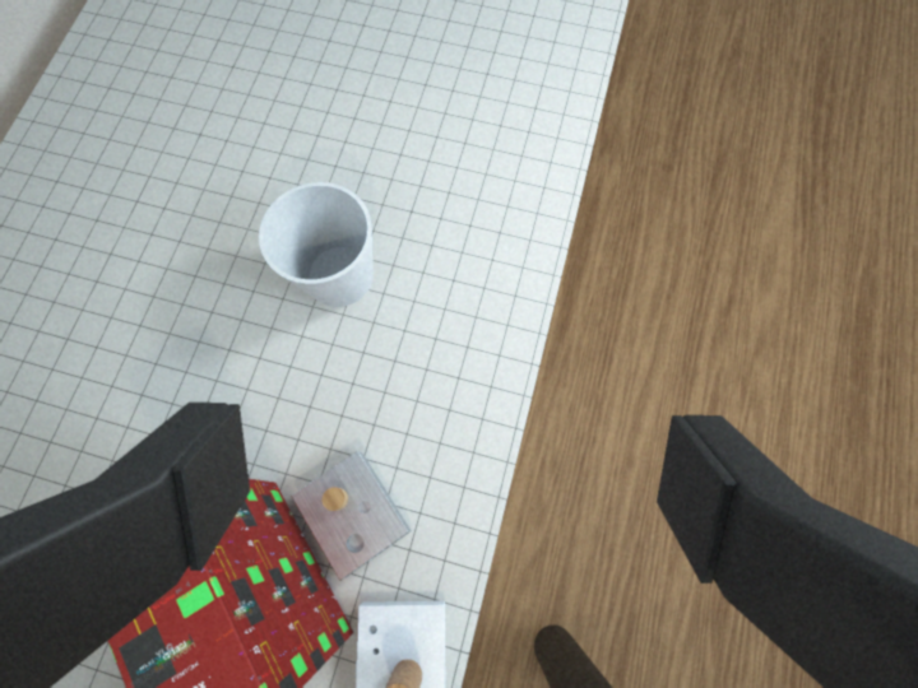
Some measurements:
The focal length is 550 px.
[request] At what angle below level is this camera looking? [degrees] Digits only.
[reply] 73
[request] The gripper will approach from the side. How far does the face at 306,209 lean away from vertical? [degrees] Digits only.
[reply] 9
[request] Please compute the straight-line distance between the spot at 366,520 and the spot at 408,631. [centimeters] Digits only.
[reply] 8
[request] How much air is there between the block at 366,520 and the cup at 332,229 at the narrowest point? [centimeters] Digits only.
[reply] 13
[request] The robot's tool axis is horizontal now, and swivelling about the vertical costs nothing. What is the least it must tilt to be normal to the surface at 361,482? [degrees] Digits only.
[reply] 90
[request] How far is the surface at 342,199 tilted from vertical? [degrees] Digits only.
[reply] 10
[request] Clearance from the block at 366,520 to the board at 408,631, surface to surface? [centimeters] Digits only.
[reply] 2
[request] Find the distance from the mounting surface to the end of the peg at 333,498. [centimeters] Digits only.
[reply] 1
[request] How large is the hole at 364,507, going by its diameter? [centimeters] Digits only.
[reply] 1
